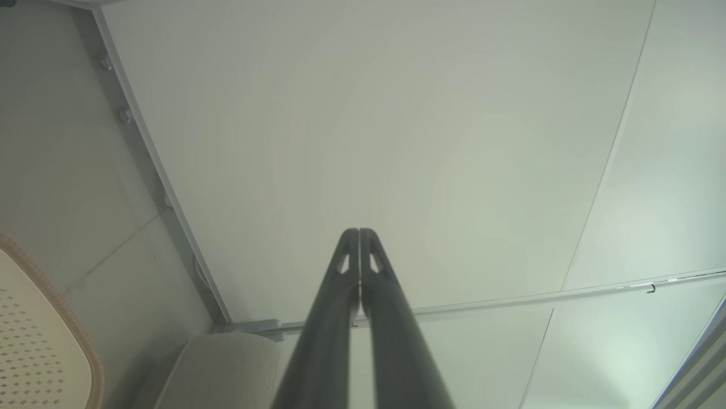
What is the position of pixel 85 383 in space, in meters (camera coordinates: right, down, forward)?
(-0.384, 0.230, 0.352)

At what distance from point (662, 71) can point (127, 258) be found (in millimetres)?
1341

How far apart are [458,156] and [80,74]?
0.859 meters

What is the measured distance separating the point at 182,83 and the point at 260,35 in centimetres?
20.1

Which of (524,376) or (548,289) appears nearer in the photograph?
(548,289)

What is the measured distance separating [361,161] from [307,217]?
216mm

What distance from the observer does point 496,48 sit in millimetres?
588

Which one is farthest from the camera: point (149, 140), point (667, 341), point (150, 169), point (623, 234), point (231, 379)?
point (667, 341)

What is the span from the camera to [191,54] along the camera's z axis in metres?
0.557

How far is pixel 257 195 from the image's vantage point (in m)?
0.722

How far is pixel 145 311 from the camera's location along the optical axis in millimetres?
661

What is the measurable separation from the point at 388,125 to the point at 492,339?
2.977 ft

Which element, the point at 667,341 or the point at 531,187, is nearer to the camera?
the point at 531,187

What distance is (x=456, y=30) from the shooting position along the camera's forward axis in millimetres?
569

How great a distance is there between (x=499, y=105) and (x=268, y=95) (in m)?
0.533

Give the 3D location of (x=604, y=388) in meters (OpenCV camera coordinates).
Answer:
(1.175, 0.842, 1.280)

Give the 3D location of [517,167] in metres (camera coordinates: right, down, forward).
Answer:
(0.404, -0.129, 0.725)

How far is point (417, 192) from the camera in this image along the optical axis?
74.9 cm

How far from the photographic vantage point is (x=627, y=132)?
68.5 centimetres

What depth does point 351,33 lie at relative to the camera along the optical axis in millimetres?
560

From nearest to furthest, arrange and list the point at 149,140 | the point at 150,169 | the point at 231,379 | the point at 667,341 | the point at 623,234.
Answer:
the point at 231,379
the point at 149,140
the point at 150,169
the point at 623,234
the point at 667,341

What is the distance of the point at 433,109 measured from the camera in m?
0.645

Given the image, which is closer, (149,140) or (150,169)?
(149,140)
